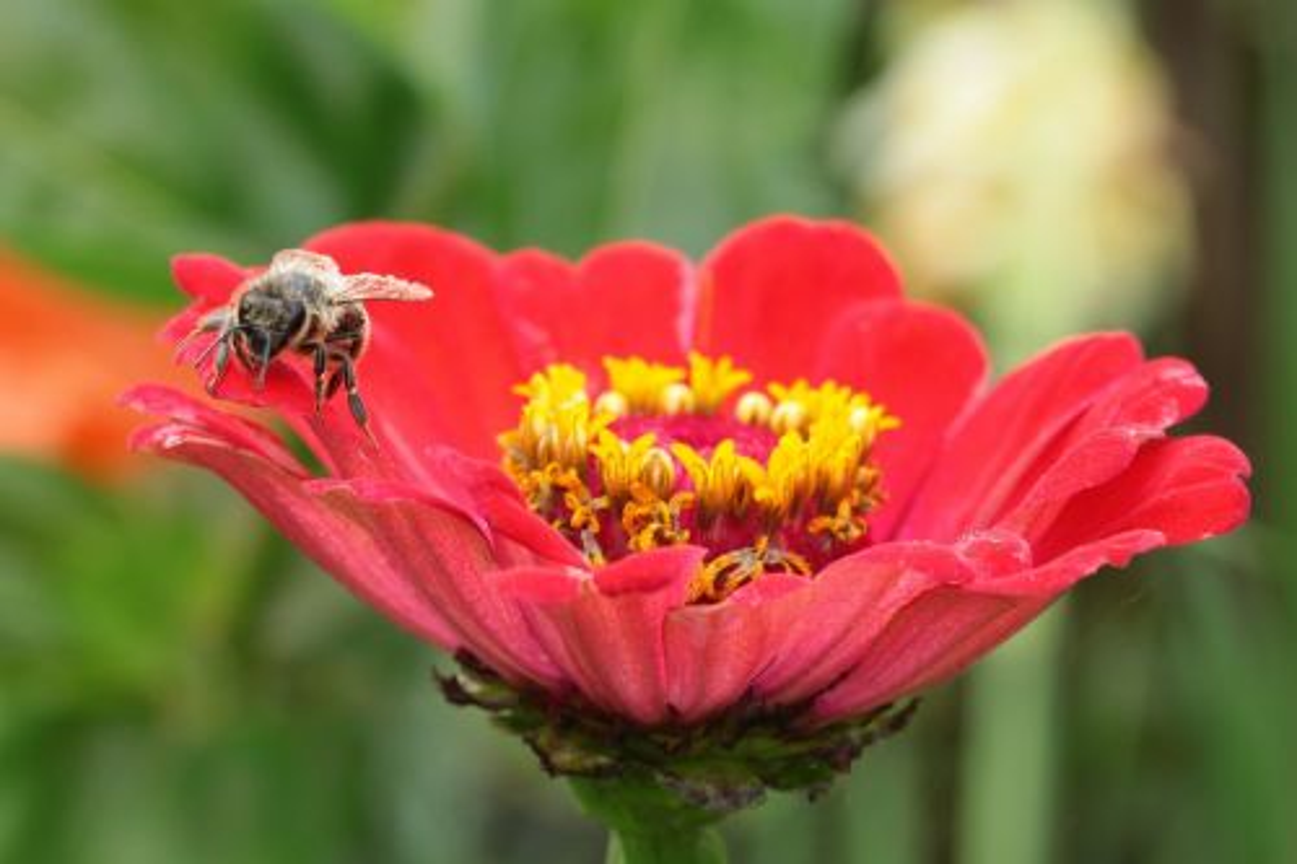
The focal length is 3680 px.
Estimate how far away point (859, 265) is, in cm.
20.9
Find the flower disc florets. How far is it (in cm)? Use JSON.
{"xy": [699, 468], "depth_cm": 19.1}
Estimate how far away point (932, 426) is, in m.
0.205
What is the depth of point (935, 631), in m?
0.173
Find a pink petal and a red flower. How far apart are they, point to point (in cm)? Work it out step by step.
Pink petal: at (1070, 556), depth ≈ 16.8 cm
Red flower: at (691, 522), depth ≈ 19.1 cm
Offset across the image ≈ 1.7 cm
Depth offset = 19.1 - 16.8 = 2.3 cm
Distance = √(offset across the image² + depth offset²) = √(1.7² + 2.3²) = 2.9 cm
